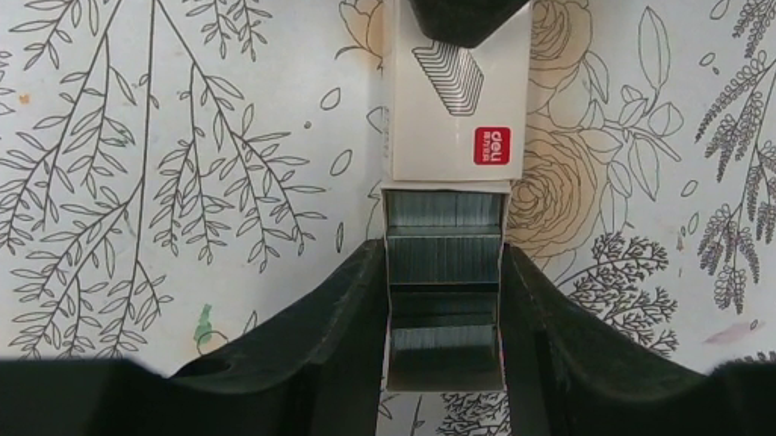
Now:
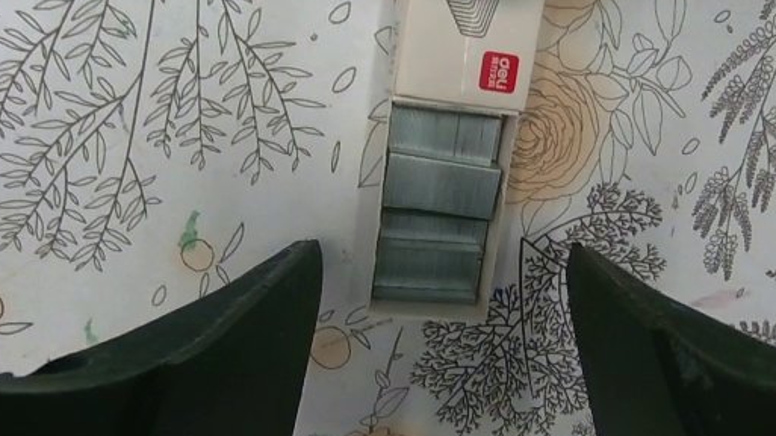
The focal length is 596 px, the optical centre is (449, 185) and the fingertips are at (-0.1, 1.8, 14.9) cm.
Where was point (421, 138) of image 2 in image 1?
[419, 218]
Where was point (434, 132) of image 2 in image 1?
[432, 211]
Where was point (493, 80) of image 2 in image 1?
[487, 154]
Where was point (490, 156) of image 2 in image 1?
[491, 226]
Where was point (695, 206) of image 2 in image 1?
[699, 245]
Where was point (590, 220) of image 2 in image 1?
[597, 270]
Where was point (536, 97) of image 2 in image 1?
[531, 158]
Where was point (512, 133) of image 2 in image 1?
[510, 200]
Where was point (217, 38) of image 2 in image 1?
[213, 137]
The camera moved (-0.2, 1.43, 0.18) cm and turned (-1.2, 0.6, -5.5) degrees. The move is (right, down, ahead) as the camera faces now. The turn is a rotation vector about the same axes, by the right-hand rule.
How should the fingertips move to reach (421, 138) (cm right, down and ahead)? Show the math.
Match in image 1: (419, 218)
Lens distortion: small
With the camera's turn undone = (419, 218) rotated by (1.2, -0.6, 5.5) degrees = (410, 202)
Parallax in y = 202 - 138 = 64 px
Pixels from centre = 202 - 185 = 17 px
Depth = (focal length · move down - pixels from centre · move ahead) / parallax = (596 · 1.43 - 17 · 0.18) / 64 = (852.28 - 3.06) / 64 = 849.22 / 64 = 13.3 cm
Right of the camera = (x - centre x) · depth / focal length = (421 - 449) · 13.3 / 596 = -0.6 cm
Down from the camera = (y - centre y) · depth / focal length = (138 - 185) · 13.3 / 596 = -1.0 cm
From the fingertips = (right, down, depth) - fingertips = (-0.6, -1.0, 13.3) - (-0.1, 1.8, 14.9) = (-0.5, -2.8, -1.6) cm
Between the fingers? no
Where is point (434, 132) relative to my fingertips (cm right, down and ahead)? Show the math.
Match in image 1: (432, 211)
Lens distortion: small
With the camera's turn undone = (432, 211) rotated by (1.2, -0.6, 5.5) degrees = (424, 196)
Parallax in y = 196 - 132 = 64 px
Pixels from centre = 196 - 185 = 11 px
Depth = (focal length · move down - pixels from centre · move ahead) / parallax = (596 · 1.43 - 11 · 0.18) / 64 = (852.28 - 1.98) / 64 = 850.3 / 64 = 13.3 cm
Right of the camera = (x - centre x) · depth / focal length = (434 - 449) · 13.3 / 596 = -0.3 cm
Down from the camera = (y - centre y) · depth / focal length = (132 - 185) · 13.3 / 596 = -1.2 cm
From the fingertips = (right, down, depth) - fingertips = (-0.3, -1.2, 13.3) - (-0.1, 1.8, 14.9) = (-0.2, -3.0, -1.6) cm
Between the fingers? no
